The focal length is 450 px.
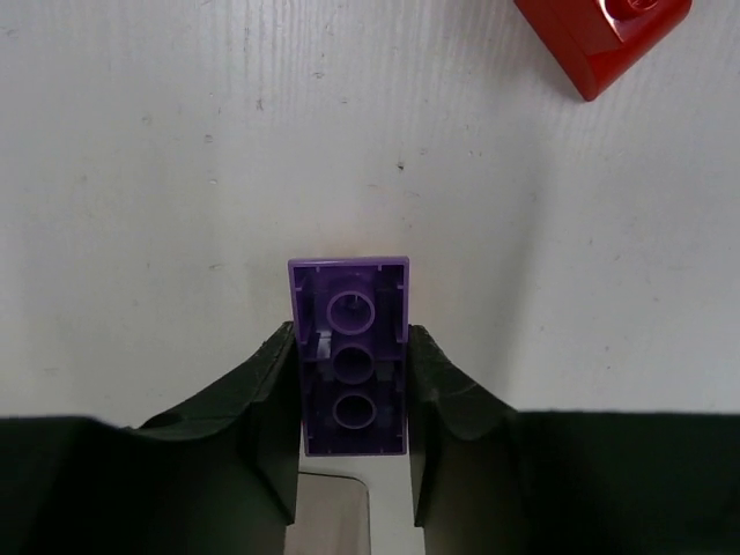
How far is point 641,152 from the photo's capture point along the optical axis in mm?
149

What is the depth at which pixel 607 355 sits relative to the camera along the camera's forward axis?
0.177 m

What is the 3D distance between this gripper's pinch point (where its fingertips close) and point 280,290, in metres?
0.034

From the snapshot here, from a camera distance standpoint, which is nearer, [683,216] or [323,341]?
[323,341]

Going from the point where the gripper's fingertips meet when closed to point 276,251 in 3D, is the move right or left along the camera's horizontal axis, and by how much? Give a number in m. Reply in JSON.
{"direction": "left", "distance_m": 0.028}

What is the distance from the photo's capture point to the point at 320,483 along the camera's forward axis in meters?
0.190

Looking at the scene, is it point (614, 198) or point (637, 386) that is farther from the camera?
point (637, 386)

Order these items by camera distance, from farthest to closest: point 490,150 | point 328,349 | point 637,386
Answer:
1. point 637,386
2. point 490,150
3. point 328,349

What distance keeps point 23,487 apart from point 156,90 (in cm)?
13.5

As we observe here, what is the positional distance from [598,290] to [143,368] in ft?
0.574

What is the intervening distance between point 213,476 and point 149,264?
0.117m

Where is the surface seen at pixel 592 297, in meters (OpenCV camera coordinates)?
(0.082, 0.005, 0.168)

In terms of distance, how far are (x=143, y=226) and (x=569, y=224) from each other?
147 millimetres

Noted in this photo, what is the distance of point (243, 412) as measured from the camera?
7.8cm

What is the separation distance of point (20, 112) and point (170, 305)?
0.075m

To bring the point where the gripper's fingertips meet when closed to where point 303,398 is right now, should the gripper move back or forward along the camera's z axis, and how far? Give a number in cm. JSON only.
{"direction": "back", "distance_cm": 2.0}

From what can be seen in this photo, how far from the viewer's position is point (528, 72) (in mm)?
139

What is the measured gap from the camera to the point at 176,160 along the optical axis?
5.74 inches

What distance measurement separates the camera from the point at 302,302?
123 millimetres

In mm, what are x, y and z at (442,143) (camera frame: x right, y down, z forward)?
(22, -45, 146)

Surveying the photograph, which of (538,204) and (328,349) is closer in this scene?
(328,349)

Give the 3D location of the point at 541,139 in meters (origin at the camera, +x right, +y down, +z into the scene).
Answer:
(0.055, -0.047, 0.147)

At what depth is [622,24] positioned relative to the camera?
10.2cm

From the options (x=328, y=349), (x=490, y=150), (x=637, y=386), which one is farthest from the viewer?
(x=637, y=386)

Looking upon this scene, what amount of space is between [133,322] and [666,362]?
207 mm

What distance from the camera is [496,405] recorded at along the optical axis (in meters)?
0.081

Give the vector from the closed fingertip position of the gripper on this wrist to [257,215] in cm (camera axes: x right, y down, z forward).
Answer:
(-3.3, -3.9, 0.4)
